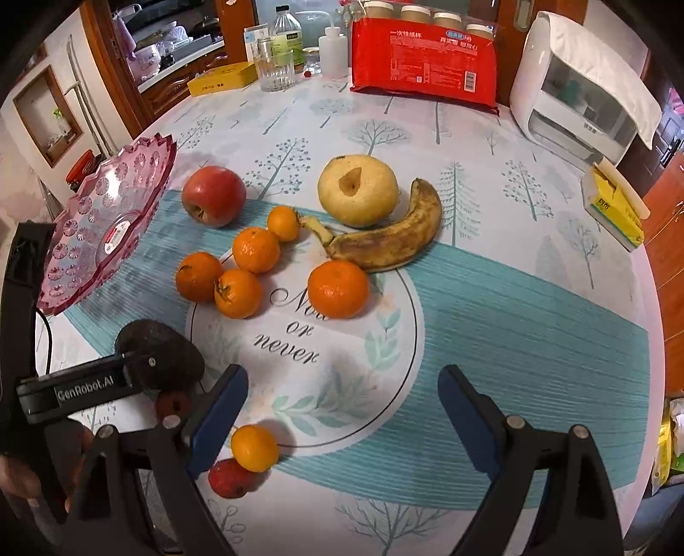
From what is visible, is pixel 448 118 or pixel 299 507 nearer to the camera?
pixel 299 507

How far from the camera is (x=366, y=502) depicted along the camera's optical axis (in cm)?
14.7

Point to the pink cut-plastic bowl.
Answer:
(107, 223)

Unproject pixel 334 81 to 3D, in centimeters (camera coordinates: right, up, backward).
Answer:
(-1.9, 44.7, -41.6)

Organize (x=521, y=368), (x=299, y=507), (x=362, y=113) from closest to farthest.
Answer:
(x=299, y=507), (x=521, y=368), (x=362, y=113)

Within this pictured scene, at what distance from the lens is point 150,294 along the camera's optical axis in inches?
8.62

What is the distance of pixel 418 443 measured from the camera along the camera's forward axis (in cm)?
16.6

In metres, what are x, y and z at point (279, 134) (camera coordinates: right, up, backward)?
(-0.092, 0.231, -0.321)

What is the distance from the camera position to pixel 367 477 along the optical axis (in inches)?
6.15

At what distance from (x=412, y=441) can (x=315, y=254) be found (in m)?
0.18

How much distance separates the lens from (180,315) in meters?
0.21

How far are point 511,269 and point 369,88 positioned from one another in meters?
0.40

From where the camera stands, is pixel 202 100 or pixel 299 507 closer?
pixel 299 507

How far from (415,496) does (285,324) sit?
172 mm

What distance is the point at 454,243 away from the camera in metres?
0.24

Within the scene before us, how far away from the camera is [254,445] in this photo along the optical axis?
5.64 inches

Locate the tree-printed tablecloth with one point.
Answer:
(535, 308)

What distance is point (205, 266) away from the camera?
191mm
